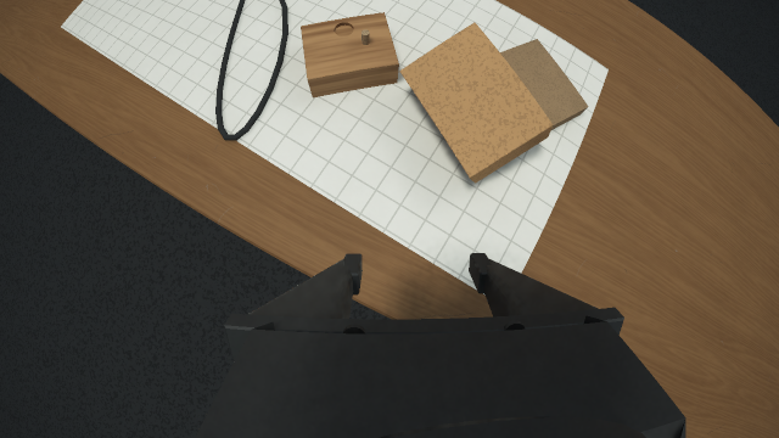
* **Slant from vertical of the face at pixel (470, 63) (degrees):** 66 deg
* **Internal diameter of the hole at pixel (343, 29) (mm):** 18mm
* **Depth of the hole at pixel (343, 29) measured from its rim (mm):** 4mm
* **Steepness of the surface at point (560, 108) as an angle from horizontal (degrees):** 0 deg
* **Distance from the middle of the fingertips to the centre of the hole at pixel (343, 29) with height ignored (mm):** 227mm
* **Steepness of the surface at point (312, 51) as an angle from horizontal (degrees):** 0 deg
